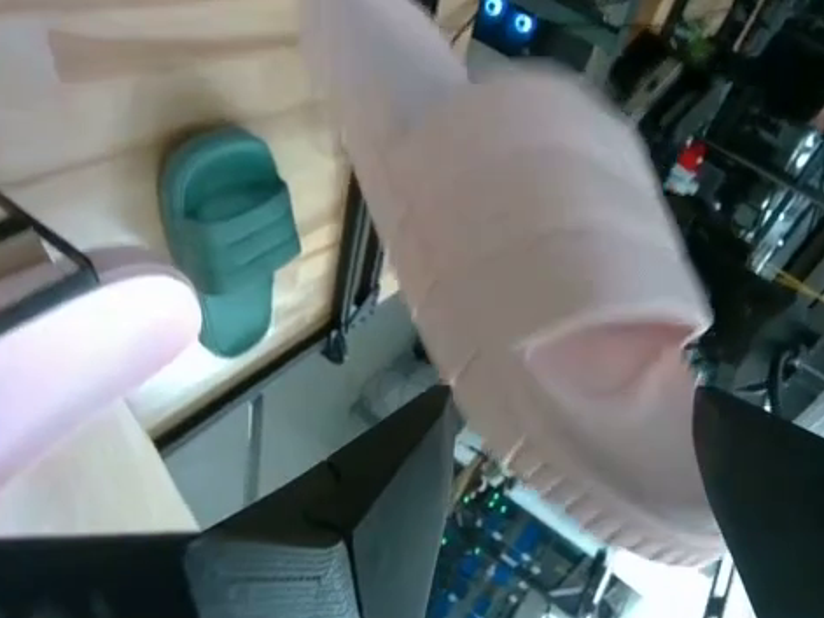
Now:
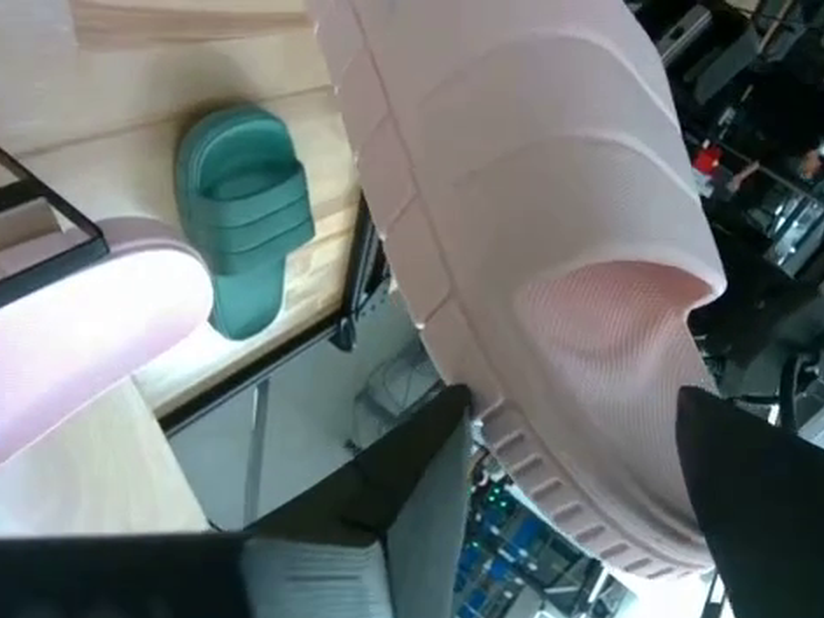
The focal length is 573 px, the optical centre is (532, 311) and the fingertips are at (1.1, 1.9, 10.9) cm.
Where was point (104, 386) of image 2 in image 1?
[96, 410]
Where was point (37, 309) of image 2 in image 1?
[32, 337]
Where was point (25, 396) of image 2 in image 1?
[21, 422]
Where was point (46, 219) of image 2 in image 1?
[35, 251]
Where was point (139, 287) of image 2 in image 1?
[128, 312]
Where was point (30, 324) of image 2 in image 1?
[25, 353]
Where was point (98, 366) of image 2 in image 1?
[90, 391]
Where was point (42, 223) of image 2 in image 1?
[31, 254]
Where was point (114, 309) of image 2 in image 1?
[106, 334]
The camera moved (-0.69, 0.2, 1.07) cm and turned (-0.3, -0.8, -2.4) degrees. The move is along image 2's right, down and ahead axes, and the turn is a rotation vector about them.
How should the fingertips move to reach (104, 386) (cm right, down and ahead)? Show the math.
Same point in image 1: (96, 410)
Lens distortion: small
Without the rotation = (96, 410) rotated by (0.3, 0.8, 2.4) degrees = (105, 388)
Disparity in y = 388 − 386 = 2 px, too small to triangulate
Depth ≈ 26.9 cm
Right of the camera ≈ -20.4 cm
Down from the camera ≈ 3.6 cm
Offset = (right, down, depth) − fingertips = (-20.4, 3.6, 26.9) − (1.1, 1.9, 10.9) = (-21.5, 1.7, 16.0) cm
Would the fingertips close on that exact spot? no
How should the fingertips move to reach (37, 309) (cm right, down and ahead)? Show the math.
Same point in image 1: (32, 337)
Lens distortion: small
Without the rotation = (32, 337) rotated by (0.3, 0.8, 2.4) degrees = (45, 313)
Disparity in x = 45 − 37 = 8 px, too small to triangulate
Depth ≈ 21.7 cm
Right of the camera ≈ -19.0 cm
Down from the camera ≈ -0.1 cm
Offset = (right, down, depth) − fingertips = (-19.0, -0.1, 21.7) − (1.1, 1.9, 10.9) = (-20.1, -2.0, 10.8) cm
Would the fingertips close on that exact spot? no
